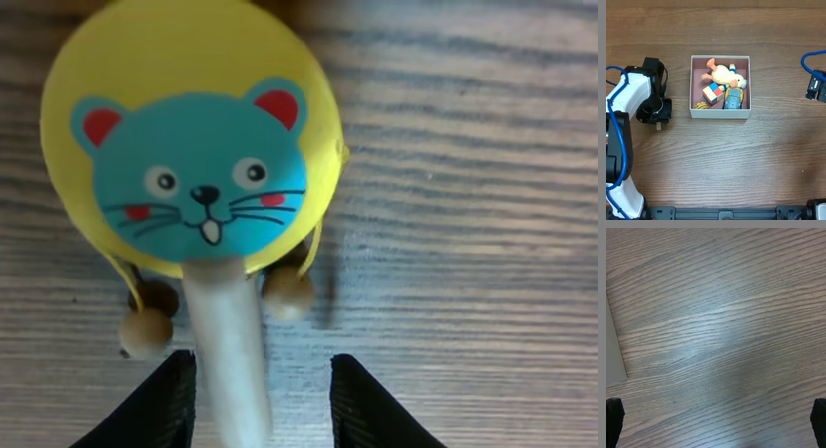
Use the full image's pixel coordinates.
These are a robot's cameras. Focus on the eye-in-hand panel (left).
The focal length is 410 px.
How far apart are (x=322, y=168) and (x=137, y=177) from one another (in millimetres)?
30

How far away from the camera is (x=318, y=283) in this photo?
96 millimetres

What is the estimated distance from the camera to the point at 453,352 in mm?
114

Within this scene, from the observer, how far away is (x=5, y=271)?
87 mm

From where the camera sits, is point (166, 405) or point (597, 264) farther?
point (597, 264)

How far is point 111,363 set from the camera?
4.20 inches

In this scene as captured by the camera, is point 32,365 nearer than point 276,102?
No

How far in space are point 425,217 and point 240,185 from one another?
0.04 metres

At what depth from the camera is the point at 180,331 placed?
102 millimetres

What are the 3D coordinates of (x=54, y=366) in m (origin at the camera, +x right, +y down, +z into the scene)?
(-0.068, 0.040, 0.106)

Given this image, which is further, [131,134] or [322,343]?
[322,343]

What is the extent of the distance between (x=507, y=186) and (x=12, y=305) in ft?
0.38

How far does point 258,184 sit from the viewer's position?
0.07 m

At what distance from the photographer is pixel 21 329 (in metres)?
0.10

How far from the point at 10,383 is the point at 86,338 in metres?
0.03

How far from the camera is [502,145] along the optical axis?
80mm

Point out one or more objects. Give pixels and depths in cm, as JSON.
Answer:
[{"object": "yellow cat-face rattle", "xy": [192, 139], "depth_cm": 6.1}]

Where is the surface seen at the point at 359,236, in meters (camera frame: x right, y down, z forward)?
(0.013, 0.003, 0.089)
